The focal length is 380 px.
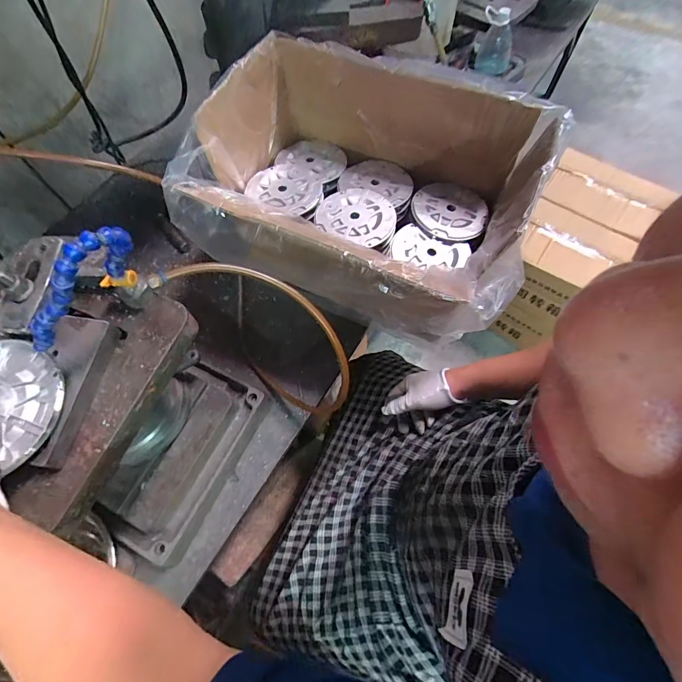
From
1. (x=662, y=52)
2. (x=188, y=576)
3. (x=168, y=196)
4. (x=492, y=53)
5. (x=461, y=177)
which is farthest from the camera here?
(x=662, y=52)

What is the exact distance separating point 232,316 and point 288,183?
28.6cm

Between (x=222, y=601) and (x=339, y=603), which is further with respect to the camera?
(x=222, y=601)

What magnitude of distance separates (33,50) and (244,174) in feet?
2.12

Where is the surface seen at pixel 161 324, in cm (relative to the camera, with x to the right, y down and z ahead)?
(-20.4, -1.9, 43.1)

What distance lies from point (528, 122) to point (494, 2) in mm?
1062

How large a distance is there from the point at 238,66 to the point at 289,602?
84.1 cm

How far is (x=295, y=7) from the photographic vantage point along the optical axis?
675 millimetres

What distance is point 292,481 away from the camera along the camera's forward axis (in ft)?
3.38

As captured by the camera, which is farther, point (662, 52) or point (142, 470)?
point (662, 52)

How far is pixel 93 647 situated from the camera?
246 mm

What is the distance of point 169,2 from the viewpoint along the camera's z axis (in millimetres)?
1028

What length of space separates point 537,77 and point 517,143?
1.08m

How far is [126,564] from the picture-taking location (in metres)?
0.60

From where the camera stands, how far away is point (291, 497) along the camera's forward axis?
1007 mm

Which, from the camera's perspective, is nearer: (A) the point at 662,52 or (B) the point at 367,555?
(B) the point at 367,555

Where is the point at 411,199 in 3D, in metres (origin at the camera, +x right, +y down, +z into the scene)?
(0.128, -0.255, 0.684)

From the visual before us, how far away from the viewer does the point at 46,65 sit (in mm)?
870

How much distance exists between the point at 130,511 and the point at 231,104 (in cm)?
65.7

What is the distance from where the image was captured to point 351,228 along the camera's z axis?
2.099 feet

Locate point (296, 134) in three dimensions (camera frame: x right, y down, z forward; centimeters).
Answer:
(-9.3, -42.9, 78.8)

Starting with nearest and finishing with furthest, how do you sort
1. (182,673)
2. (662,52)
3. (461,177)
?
(182,673) < (461,177) < (662,52)

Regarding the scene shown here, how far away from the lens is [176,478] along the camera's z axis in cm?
60.0
